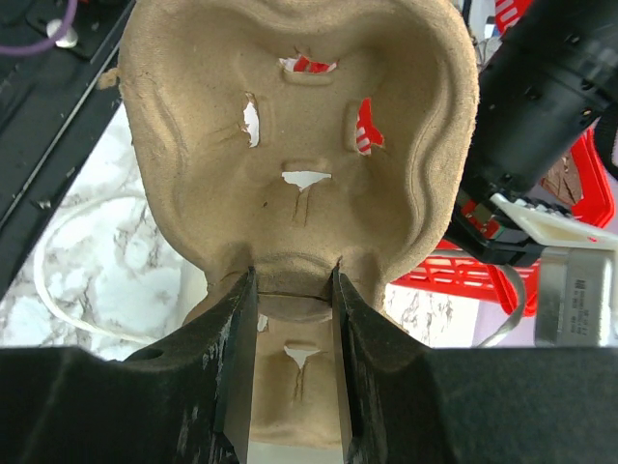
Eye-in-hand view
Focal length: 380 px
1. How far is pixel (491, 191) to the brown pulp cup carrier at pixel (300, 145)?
8.7 cm
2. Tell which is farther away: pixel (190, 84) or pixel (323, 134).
pixel (323, 134)
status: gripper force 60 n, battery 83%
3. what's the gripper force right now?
the gripper force is 60 n.
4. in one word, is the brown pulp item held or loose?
held
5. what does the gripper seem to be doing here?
it seems to be picking up or moving a brown moulded-pulp carrier.
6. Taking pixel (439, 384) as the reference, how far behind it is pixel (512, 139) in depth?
13.6 cm
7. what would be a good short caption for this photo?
gripper holding a brown pulp carrier
